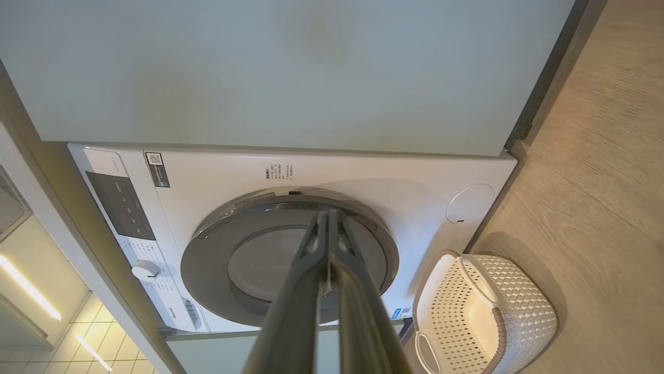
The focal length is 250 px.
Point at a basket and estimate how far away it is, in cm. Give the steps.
Location: (485, 322)
Edges: (413, 312), (554, 312)
Span in the image = 554 − 413 = 141 px
True span ≈ 31.3 cm
Distance from the camera = focal length × true span ÷ span in the image = 250 × 31.3 ÷ 141 = 55.5 cm
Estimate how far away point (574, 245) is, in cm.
41.7
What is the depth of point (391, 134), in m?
0.43
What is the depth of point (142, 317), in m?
0.64
